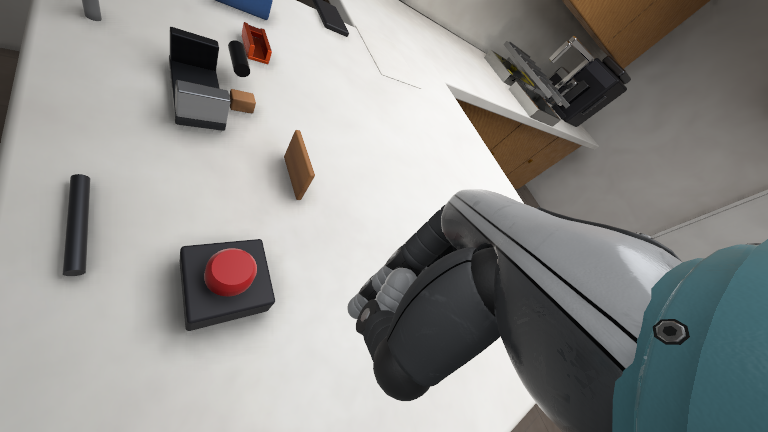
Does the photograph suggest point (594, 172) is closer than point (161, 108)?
No

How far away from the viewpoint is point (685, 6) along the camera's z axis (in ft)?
7.016

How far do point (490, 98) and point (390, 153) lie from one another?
1.138m

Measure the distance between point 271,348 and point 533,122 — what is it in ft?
7.044

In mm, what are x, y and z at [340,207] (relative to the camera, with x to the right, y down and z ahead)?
(-83, -16, 531)

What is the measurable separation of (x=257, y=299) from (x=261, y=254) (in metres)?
0.059

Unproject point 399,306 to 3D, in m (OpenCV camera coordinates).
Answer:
(0.005, 0.031, 0.096)

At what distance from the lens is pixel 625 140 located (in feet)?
9.722

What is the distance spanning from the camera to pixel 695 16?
2548 mm

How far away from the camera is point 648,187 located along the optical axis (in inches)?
111.88

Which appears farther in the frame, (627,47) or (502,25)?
(627,47)

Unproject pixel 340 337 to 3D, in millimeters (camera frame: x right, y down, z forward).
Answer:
(-63, 176, 400)

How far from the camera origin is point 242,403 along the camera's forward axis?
0.998ft

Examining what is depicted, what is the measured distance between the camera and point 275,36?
0.721 metres

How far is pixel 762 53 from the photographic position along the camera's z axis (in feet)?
7.480

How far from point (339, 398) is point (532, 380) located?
369 millimetres

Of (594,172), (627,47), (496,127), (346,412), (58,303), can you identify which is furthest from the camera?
(594,172)

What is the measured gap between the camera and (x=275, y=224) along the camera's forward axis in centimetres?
43.9

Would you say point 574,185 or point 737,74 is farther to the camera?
point 574,185

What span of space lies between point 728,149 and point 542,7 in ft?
6.997

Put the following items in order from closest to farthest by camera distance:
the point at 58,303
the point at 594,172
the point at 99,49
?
1. the point at 58,303
2. the point at 99,49
3. the point at 594,172

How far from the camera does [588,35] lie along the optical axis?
248.7cm

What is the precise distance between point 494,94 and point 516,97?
375 millimetres
